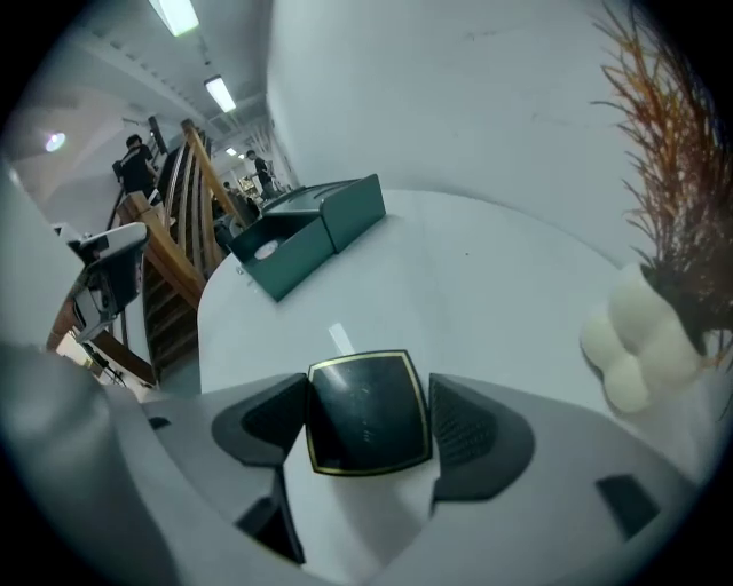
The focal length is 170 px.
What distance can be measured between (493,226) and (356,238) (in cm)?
22.2

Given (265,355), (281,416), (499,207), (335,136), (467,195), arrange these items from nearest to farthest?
(281,416) < (265,355) < (499,207) < (467,195) < (335,136)

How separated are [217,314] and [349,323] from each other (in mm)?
251

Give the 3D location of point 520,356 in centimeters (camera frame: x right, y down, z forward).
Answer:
(12.1, 5.2, 10.2)

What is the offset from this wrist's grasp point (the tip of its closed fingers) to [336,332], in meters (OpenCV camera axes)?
(-0.021, -0.011, 0.058)

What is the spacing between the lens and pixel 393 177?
0.508m

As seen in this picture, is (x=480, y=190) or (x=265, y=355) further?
(x=480, y=190)

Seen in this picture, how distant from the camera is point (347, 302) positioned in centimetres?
18.9

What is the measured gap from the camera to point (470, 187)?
0.298m

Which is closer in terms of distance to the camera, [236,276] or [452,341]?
[452,341]

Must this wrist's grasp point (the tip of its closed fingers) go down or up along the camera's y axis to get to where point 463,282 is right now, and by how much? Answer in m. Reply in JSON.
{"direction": "up", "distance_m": 0.061}

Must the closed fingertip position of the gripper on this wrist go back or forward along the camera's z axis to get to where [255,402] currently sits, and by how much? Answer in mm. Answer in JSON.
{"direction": "back", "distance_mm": 55}

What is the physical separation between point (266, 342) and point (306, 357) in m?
0.061

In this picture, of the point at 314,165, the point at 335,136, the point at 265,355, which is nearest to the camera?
the point at 265,355

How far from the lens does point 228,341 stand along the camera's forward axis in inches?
7.54

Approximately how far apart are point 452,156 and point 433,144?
0.201ft

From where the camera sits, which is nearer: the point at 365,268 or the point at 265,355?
the point at 265,355

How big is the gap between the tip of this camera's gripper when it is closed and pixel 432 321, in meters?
0.083

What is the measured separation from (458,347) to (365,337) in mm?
80

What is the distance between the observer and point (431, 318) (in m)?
0.149

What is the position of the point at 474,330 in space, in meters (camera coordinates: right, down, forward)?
(0.093, 0.034, 0.130)

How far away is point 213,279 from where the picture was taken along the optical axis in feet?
1.140

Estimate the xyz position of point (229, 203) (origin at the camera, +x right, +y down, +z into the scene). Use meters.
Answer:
(-2.170, -1.396, 2.185)

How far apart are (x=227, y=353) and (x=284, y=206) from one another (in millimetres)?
297

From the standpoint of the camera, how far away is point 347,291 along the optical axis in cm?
20.2

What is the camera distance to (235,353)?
17.5 centimetres

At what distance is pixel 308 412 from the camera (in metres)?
0.080
